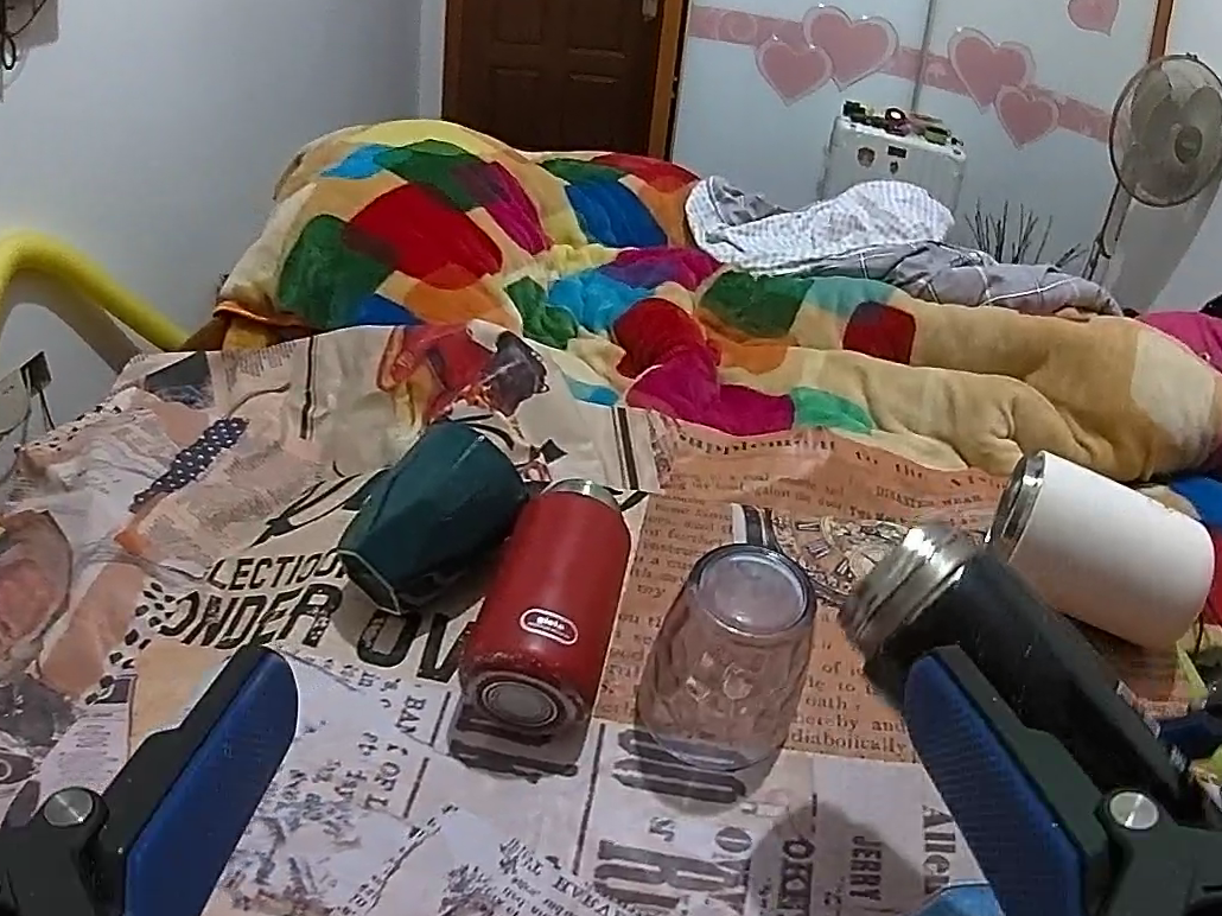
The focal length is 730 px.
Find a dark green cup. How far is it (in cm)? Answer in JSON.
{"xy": [428, 532], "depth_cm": 33.9}
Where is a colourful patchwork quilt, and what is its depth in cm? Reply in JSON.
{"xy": [718, 300], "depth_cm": 85.6}
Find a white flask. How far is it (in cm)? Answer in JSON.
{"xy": [1103, 541], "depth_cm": 32.5}
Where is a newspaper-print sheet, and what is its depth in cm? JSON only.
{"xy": [479, 882], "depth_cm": 24.9}
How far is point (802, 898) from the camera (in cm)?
24.8
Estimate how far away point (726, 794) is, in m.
0.288
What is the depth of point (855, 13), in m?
1.749
